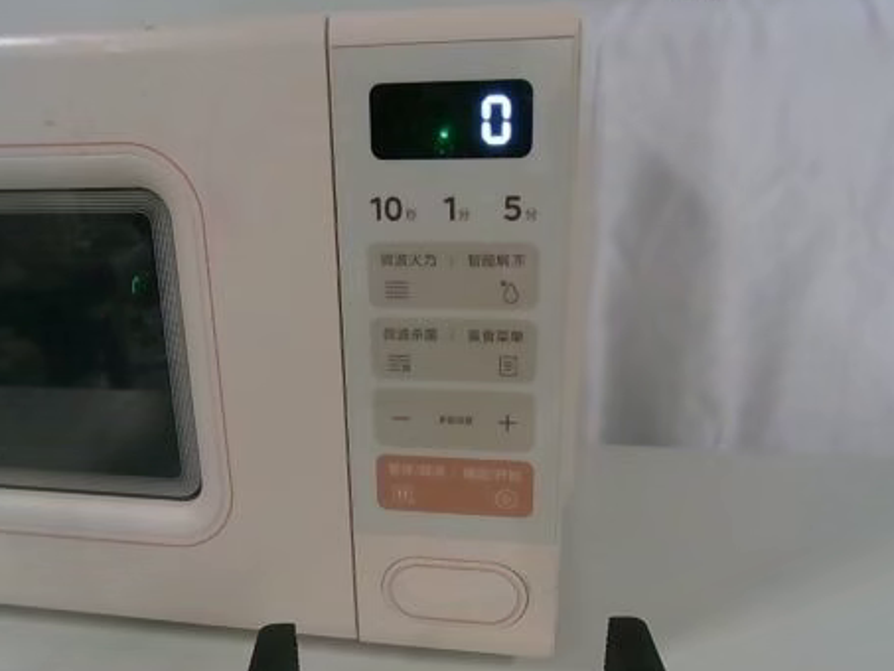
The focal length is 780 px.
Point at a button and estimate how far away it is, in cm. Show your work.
Pixel: (431, 589)
Opposite edges: (383, 586), (528, 596)
Size in pixels = sqrt((528 - 383)^2 + (596 - 586)^2) = 145 px
Real size: about 5.8 cm
Depth = focal length * real size / size in pixels = 780 * 5.8 / 145 = 31.2 cm
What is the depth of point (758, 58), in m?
0.55
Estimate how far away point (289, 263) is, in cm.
27.6
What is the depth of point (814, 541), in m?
0.41
